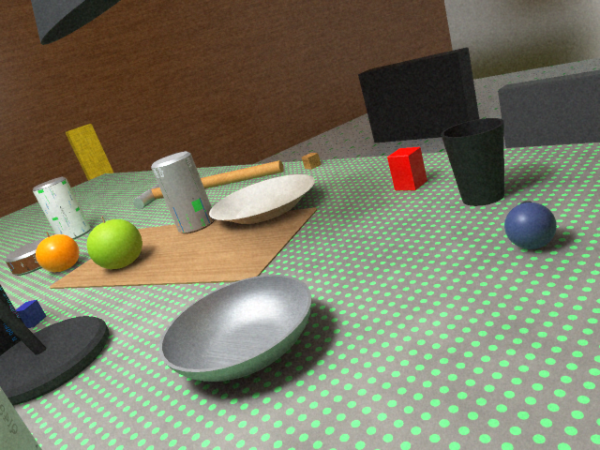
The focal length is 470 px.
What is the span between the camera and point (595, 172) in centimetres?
53.9

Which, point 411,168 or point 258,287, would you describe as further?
point 411,168

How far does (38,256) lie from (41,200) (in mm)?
217

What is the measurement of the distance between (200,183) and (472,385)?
557 millimetres

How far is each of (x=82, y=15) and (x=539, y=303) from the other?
0.52 metres

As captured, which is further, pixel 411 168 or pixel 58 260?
pixel 58 260

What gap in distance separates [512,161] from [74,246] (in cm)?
69.4

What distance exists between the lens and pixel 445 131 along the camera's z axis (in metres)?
0.55

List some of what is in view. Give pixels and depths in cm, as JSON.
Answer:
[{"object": "ball", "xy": [530, 225], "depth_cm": 40.8}, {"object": "bowl", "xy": [237, 328], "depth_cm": 44.7}, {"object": "cup", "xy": [477, 159], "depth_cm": 51.8}, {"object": "can", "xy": [183, 192], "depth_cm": 73.7}]

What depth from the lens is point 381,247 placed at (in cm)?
52.5

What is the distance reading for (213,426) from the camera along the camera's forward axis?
34.1 cm

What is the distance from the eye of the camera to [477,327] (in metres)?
0.35

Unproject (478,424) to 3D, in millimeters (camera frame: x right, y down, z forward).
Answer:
(106, 118, 277)

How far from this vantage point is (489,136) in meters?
0.51

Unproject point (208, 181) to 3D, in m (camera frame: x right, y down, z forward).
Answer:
(-0.197, -0.094, 1.009)

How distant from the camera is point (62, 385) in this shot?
45.4 cm

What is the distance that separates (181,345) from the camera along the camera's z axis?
42.0cm

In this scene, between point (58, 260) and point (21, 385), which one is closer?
point (21, 385)
